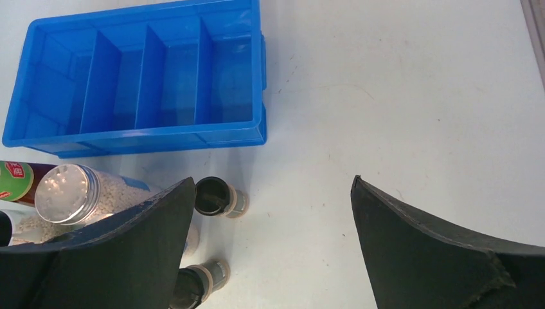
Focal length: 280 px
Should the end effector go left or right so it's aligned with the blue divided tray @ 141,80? left
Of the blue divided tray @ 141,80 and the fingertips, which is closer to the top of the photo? the blue divided tray @ 141,80
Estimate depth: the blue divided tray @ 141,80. about 38.7 centimetres
